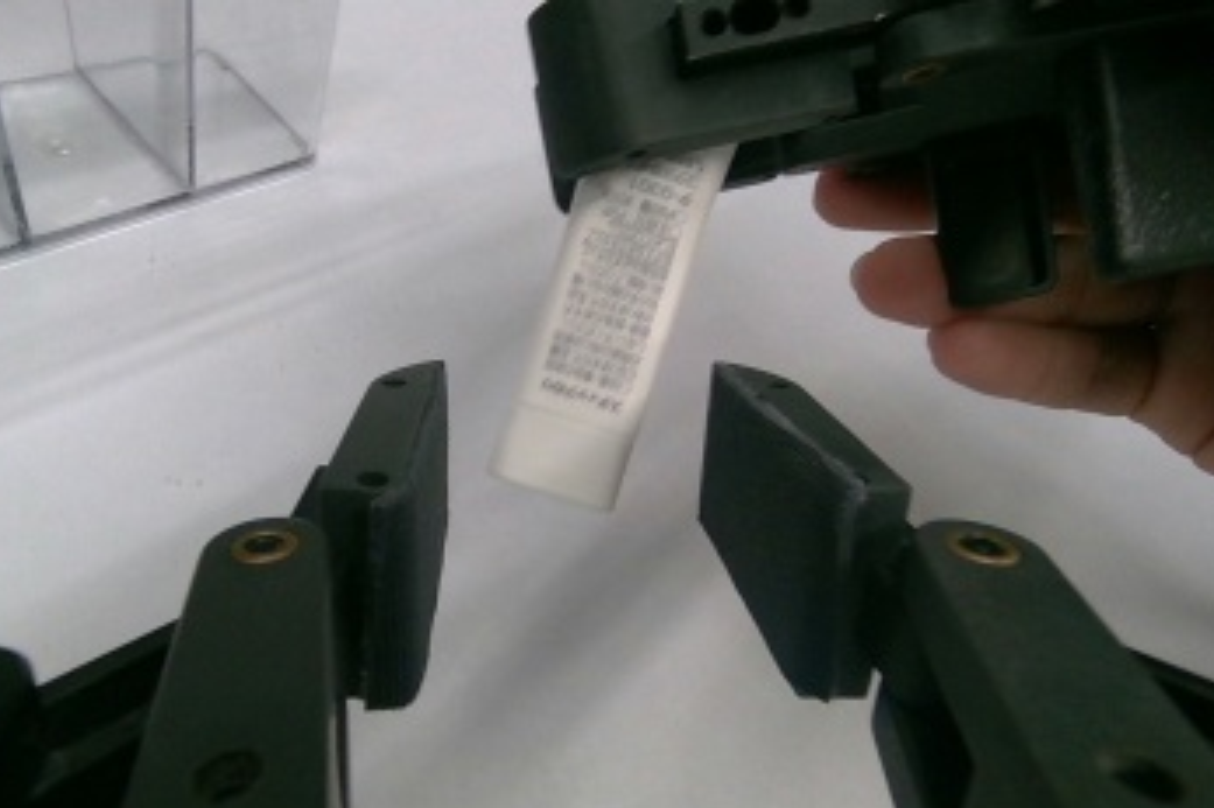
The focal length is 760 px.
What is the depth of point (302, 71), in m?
0.19
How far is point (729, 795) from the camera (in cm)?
15.4
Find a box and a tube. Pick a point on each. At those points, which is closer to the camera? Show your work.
Box: pixel (47, 141), depth ≈ 15.8 cm
Tube: pixel (610, 323), depth ≈ 10.8 cm
Compare the depths: 10.8 < 15.8
Closer: tube
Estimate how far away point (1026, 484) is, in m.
0.25
